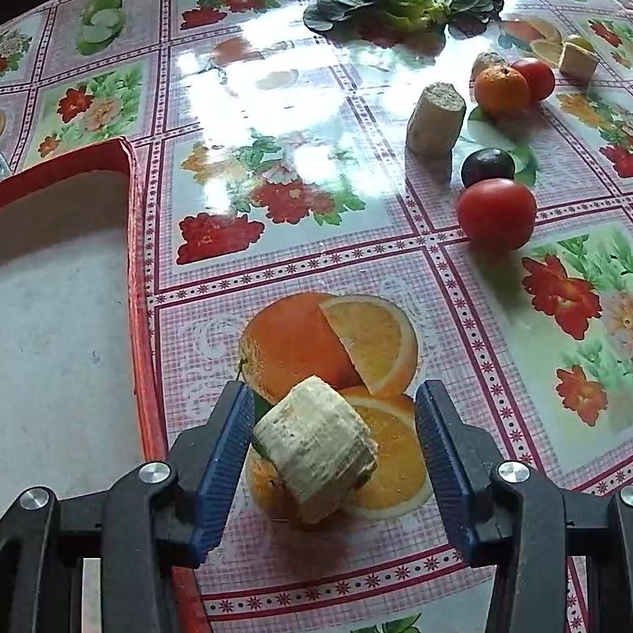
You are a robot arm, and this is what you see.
If the camera swivels sideways, in which direction, left or right, is the red-rimmed white tray near 1,371 lost before it is ever centred?
Answer: right
From the viewpoint of someone looking back toward the camera, is the red-rimmed white tray near 1,371 on their right or left?
Answer: right
